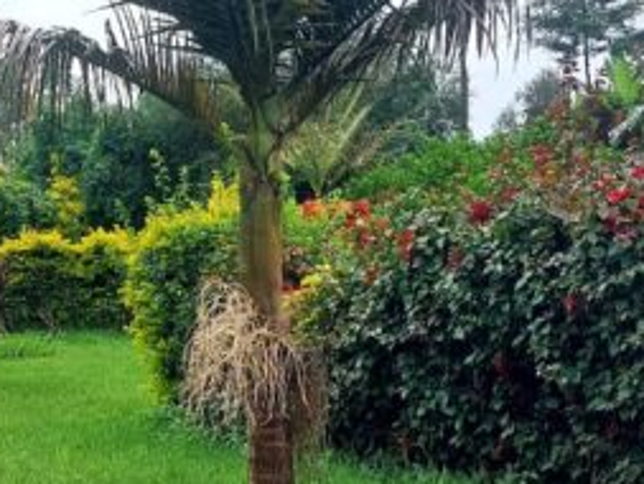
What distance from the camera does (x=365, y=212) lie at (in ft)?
23.8

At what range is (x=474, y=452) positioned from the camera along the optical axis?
20.5 feet

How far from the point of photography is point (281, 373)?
4.00 metres

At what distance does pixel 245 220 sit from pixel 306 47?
66 centimetres

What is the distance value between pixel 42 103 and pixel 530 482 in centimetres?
313

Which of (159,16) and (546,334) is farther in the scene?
(546,334)

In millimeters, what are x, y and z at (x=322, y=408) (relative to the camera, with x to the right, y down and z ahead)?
(-6, 604, 4312)

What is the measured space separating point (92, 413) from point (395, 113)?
2993mm

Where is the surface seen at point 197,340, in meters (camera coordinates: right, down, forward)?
(-0.45, 0.35, 4.26)

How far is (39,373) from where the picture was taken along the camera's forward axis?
35.3 ft

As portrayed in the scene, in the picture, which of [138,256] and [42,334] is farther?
[42,334]

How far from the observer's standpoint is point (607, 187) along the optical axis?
5.62 m

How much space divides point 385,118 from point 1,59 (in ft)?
11.5

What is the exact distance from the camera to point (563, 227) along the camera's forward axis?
5.70m

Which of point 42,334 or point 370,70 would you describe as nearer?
point 370,70

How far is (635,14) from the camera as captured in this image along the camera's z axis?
2605 centimetres

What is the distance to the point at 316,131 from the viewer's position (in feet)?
15.1

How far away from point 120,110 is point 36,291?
11.4 metres

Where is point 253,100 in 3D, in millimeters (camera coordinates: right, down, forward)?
(-244, -486, 4139)

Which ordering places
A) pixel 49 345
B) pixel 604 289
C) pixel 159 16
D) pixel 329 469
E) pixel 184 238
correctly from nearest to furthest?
1. pixel 159 16
2. pixel 604 289
3. pixel 329 469
4. pixel 184 238
5. pixel 49 345

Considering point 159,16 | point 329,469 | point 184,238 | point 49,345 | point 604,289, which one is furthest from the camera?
point 49,345

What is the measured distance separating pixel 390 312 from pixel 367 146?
1.47 metres

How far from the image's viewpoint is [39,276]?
1523 centimetres
